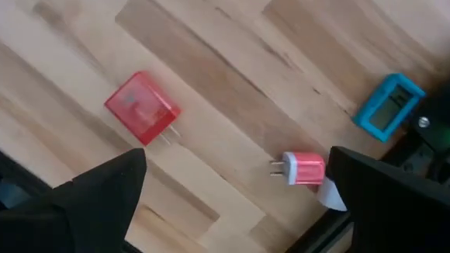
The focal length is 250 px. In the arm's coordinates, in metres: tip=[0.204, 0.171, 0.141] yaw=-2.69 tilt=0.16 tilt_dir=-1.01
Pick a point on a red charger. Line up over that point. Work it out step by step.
Red charger: at (143, 105)
Going straight down, the gripper lands at: (232, 101)
Offset right in the image: about -0.082 m
Offset up in the image: about 0.001 m
Image right, in the arm's axes = (cos(yaw), sin(yaw)) = (cos(-2.69), sin(-2.69)) = (-0.900, -0.436)
Image up, in the arm's axes = (-sin(yaw), cos(yaw)) = (0.436, -0.900)
Move = offset right * image right + offset up * image up = -0.082 * (-0.900, -0.436) + 0.001 * (0.436, -0.900) = (0.074, 0.035) m
Goal = tip + move = (0.204, 0.171) + (0.074, 0.035) = (0.278, 0.206) m
Distance to move = sqrt(0.074^2 + 0.035^2) = 0.082 m
Lined up already (within 0.02 m)? 0.082 >= 0.02, so no
